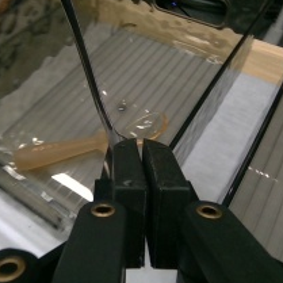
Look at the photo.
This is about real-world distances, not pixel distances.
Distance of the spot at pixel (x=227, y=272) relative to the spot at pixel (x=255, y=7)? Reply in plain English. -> The distance of the spot at pixel (x=255, y=7) from the spot at pixel (x=227, y=272) is about 28.9 cm.
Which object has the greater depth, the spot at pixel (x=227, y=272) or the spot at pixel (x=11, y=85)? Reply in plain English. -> Comparing how far the spot at pixel (x=227, y=272) and the spot at pixel (x=11, y=85) are from the camera, the farther is the spot at pixel (x=11, y=85).
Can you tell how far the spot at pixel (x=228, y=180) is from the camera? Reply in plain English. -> The camera is separated from the spot at pixel (x=228, y=180) by 24.1 cm.
